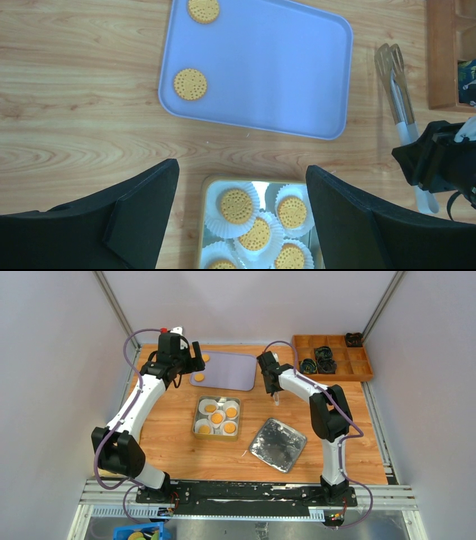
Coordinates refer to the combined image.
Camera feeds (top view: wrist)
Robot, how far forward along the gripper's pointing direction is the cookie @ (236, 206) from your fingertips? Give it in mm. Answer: 66 mm
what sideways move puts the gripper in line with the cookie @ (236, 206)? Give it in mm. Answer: left by 10 mm
